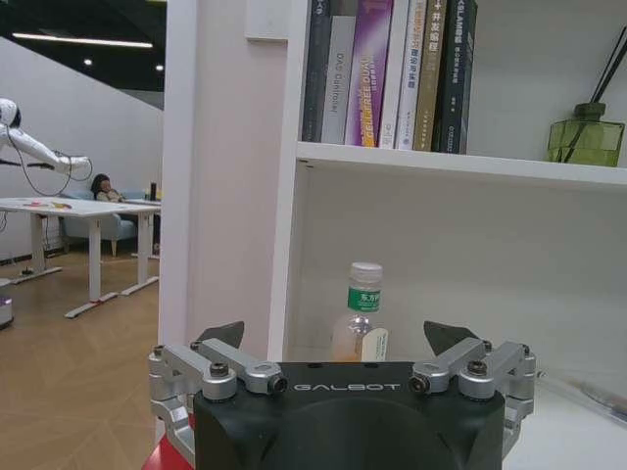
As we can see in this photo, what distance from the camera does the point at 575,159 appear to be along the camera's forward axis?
0.611 metres

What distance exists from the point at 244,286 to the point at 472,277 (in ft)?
1.350

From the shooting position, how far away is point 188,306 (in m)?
0.722

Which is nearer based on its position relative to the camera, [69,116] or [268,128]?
[268,128]

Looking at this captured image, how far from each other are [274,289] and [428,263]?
1.106 ft

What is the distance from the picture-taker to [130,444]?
4.894 feet

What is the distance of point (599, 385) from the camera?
2.144 ft

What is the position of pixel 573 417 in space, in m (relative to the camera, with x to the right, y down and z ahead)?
(0.369, 0.251, 0.546)

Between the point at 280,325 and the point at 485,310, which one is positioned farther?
the point at 485,310

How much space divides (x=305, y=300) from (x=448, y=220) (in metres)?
0.290

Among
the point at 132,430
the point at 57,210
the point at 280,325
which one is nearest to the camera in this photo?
the point at 280,325

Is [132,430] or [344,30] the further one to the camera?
[132,430]

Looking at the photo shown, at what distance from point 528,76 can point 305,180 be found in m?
0.408

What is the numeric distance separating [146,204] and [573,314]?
4.383m

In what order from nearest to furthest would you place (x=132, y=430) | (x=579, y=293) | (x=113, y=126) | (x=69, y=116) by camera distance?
1. (x=579, y=293)
2. (x=132, y=430)
3. (x=69, y=116)
4. (x=113, y=126)

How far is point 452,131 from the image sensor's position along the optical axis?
469 millimetres

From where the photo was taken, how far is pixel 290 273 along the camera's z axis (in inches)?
19.52

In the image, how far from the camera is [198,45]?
0.656 meters

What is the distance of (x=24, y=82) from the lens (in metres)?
3.775

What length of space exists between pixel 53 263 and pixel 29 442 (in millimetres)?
3096

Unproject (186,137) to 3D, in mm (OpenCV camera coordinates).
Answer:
(-225, -183, 673)

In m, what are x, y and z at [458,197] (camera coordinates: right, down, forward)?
(0.246, -0.077, 0.662)

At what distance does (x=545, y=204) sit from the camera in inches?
25.85
